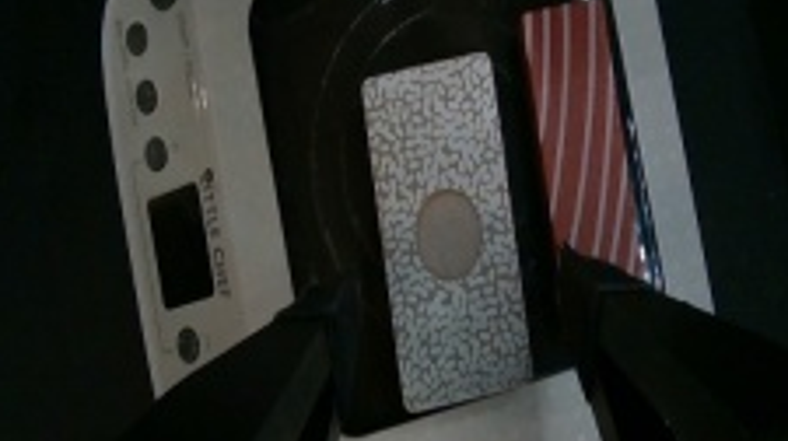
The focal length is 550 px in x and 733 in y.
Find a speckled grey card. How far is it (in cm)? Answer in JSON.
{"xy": [450, 229], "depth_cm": 16.6}
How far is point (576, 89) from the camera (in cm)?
17.6
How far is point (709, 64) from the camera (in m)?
0.21
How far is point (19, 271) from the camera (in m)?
0.20
